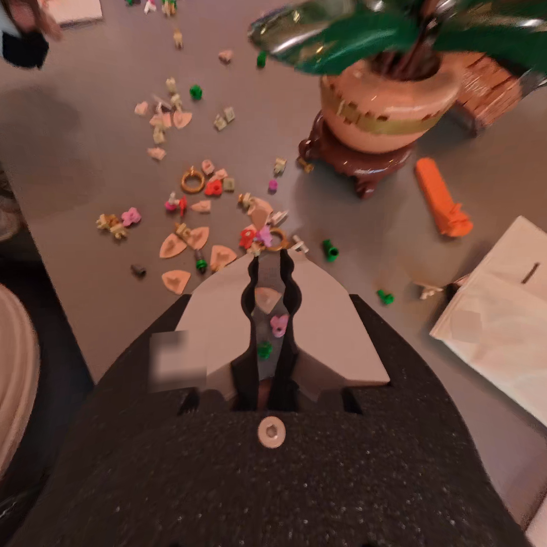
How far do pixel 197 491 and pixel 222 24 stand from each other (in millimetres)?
376

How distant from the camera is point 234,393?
0.239 ft

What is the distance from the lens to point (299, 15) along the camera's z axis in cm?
8.3

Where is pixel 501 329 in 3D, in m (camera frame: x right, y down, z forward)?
(0.142, 0.035, 0.142)

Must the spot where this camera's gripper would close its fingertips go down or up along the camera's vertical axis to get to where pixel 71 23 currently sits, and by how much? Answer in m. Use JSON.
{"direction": "up", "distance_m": 0.252}

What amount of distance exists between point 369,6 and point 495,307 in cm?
17.5

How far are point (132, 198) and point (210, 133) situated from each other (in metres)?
0.088

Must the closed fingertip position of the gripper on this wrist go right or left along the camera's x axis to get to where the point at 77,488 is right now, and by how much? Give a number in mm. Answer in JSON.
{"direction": "left", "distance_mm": 37}

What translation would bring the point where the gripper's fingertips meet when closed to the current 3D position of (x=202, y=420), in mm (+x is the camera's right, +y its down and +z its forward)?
(-14, 43, -92)

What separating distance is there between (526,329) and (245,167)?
0.223 metres

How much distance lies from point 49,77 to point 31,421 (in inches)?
12.07

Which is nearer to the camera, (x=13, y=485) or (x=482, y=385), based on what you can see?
(x=482, y=385)

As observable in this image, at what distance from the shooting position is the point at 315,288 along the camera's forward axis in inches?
3.82

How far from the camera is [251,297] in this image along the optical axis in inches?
3.93

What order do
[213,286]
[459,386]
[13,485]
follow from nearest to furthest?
[213,286] → [459,386] → [13,485]

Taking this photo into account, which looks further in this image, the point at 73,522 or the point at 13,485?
the point at 13,485

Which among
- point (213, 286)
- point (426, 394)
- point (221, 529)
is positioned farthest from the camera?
point (213, 286)

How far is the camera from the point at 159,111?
0.204 metres

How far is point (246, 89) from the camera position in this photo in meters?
0.221

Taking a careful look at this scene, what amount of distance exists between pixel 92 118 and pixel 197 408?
0.267 metres

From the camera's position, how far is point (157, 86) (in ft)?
0.719

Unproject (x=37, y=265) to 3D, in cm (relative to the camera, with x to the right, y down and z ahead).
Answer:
(-27.2, -1.0, 26.4)

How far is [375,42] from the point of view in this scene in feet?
0.304

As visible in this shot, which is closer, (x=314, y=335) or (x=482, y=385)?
(x=314, y=335)

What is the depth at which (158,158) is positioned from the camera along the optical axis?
0.190 m

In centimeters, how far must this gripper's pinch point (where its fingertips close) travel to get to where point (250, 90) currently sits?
18.4

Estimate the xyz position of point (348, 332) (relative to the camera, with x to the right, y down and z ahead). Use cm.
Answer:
(2.5, 2.0, 7.8)
